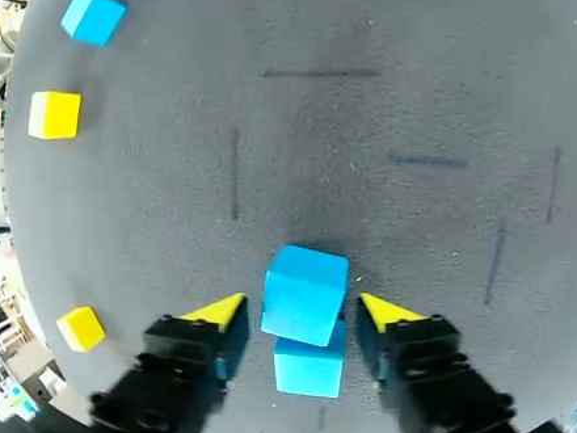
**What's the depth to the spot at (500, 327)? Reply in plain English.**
11.5 centimeters.

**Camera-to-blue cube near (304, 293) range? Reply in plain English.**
The depth is 10.0 centimeters.

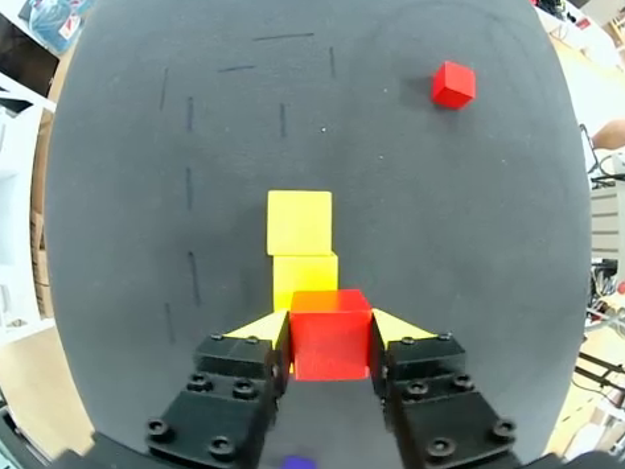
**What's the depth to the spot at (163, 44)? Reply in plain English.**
21.1 centimeters.

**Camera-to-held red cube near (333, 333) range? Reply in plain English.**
The depth is 10.3 centimeters.

